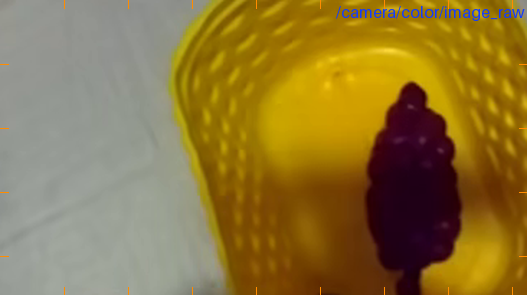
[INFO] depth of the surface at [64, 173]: 39.3 centimeters.
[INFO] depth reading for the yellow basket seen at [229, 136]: 32.2 centimeters.
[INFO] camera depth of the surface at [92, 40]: 41.5 centimeters.
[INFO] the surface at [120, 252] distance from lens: 36.9 centimeters.
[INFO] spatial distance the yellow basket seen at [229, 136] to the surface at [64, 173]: 14.7 centimeters.
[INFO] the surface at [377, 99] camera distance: 35.7 centimeters.
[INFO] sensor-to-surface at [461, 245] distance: 32.6 centimeters.
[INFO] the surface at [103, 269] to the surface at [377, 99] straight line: 21.7 centimeters.
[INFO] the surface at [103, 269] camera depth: 36.9 centimeters.
